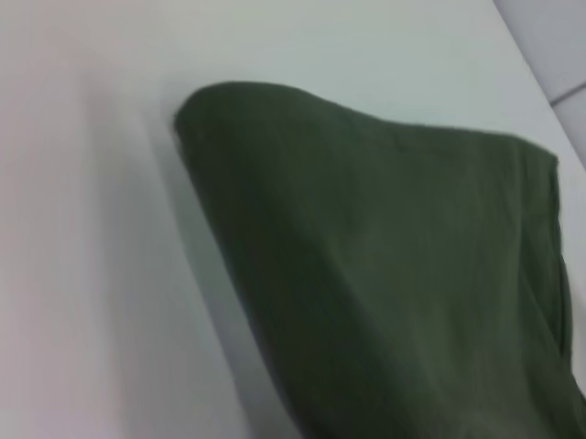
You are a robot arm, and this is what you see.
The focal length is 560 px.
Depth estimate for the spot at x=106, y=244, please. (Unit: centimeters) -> About 19.5 cm.
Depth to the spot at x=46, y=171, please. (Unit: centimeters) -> About 19.1 cm.
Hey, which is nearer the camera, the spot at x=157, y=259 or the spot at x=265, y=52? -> The spot at x=157, y=259.
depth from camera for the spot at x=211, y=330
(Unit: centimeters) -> About 20.9 cm.
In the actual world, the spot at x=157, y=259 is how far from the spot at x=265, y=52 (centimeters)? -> About 15.6 cm.
